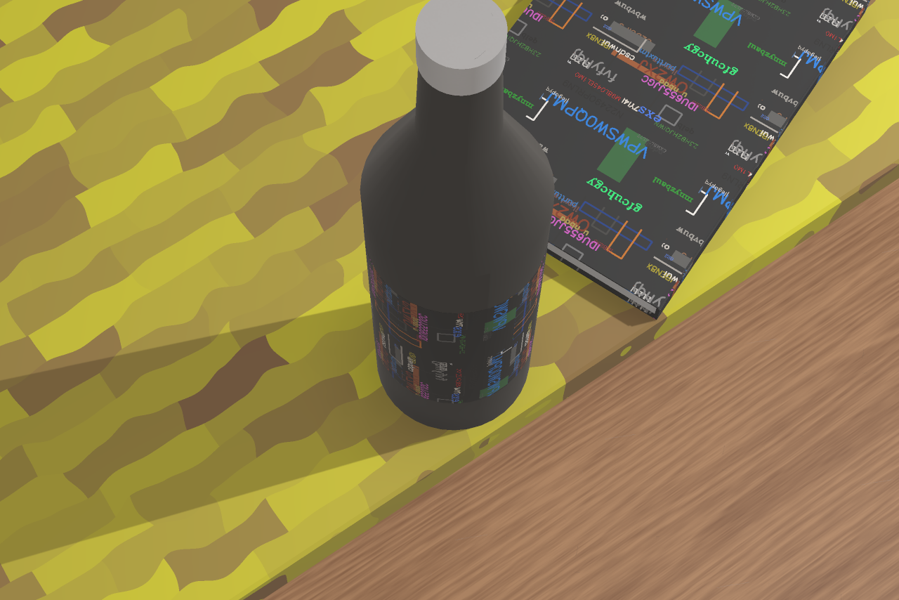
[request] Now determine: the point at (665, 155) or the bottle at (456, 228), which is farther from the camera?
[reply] the point at (665, 155)
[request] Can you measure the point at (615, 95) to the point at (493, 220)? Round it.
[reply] 0.27 m
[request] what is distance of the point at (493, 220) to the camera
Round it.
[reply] 0.60 m
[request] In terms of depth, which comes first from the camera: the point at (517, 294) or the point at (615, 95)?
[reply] the point at (517, 294)
